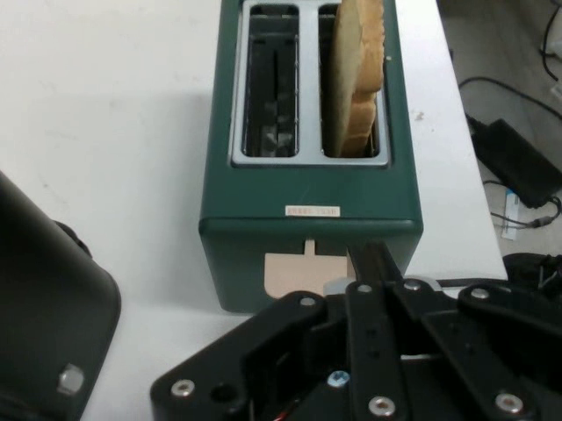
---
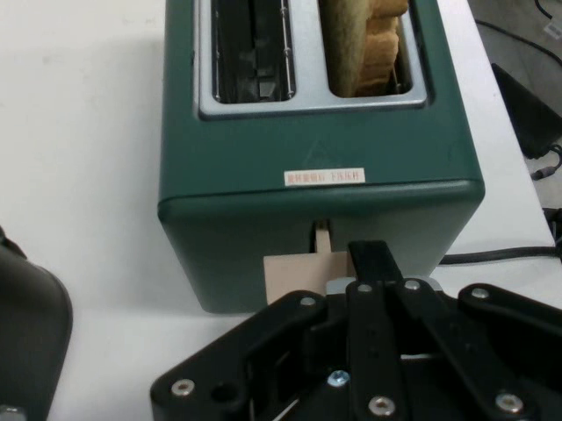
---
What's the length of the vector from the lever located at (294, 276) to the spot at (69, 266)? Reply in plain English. Taking depth into account, the lever located at (294, 276) and the spot at (69, 266) are 0.208 metres apart.
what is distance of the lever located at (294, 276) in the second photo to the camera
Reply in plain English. The picture puts the lever located at (294, 276) in the second photo at a depth of 0.199 metres.
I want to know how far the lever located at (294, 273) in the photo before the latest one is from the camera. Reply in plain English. Along the camera's viewing axis, the lever located at (294, 273) in the photo before the latest one is 0.286 metres out.
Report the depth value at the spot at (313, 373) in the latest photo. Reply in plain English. From the look of it, the spot at (313, 373) in the latest photo is 0.143 metres from the camera.
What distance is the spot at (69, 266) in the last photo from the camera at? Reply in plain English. Looking through the camera, the spot at (69, 266) in the last photo is about 0.349 metres away.
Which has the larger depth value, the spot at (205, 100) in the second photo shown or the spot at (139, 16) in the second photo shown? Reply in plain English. Ranking the spot at (205, 100) in the second photo shown and the spot at (139, 16) in the second photo shown by depth, the farther comes out as the spot at (139, 16) in the second photo shown.
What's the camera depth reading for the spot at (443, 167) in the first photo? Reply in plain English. The picture puts the spot at (443, 167) in the first photo at a depth of 0.484 metres.
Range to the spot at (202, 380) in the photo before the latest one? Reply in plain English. From the look of it, the spot at (202, 380) in the photo before the latest one is 0.111 metres from the camera.
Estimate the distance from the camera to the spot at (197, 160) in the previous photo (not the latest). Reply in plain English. The camera sees the spot at (197, 160) in the previous photo (not the latest) at a depth of 0.501 metres.
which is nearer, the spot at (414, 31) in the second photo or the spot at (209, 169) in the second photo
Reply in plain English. Between the spot at (414, 31) in the second photo and the spot at (209, 169) in the second photo, the one more in the foreground is the spot at (209, 169) in the second photo.
